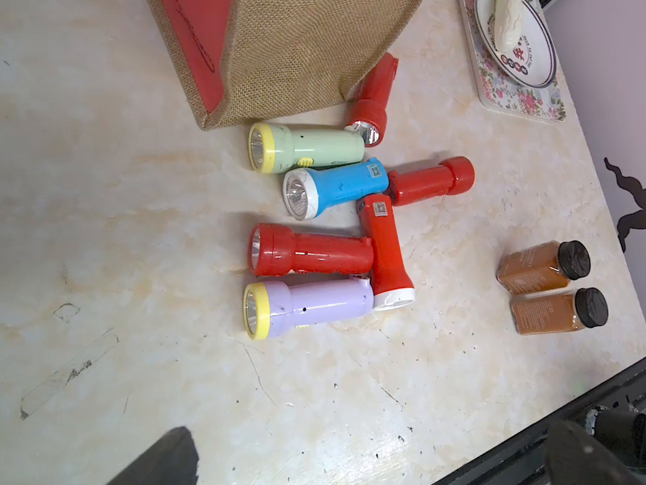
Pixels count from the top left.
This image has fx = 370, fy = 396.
Does the lilac flashlight located at (281, 306) lie left or right of the jaws?
Left.

Operator question: is the red flashlight located at (450, 178) to the gripper's left in this view?
No.

how far till the fingertips are even with the red flashlight located at (450, 178)
Around 38 cm.

Find the depth of the lilac flashlight located at (281, 306).
Around 31 cm.

